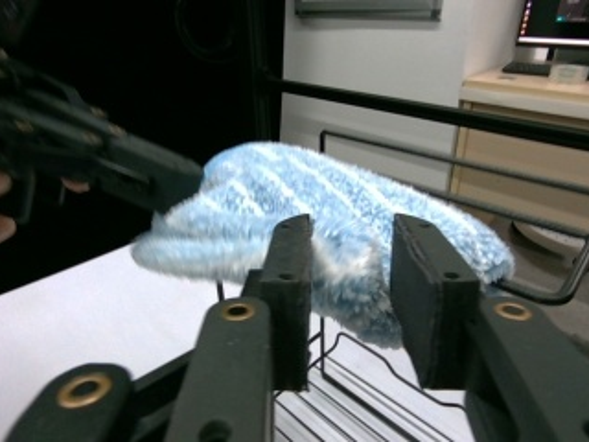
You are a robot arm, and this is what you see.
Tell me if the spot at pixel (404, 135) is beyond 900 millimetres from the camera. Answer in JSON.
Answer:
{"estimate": true}
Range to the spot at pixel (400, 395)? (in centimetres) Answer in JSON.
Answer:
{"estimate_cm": 39.6}
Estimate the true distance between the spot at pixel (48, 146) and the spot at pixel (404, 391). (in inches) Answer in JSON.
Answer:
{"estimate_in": 14.8}
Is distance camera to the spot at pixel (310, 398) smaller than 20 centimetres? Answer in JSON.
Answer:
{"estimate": false}
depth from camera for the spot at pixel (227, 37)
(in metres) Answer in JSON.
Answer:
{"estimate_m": 1.556}
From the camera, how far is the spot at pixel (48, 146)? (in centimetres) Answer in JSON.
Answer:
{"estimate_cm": 16.2}
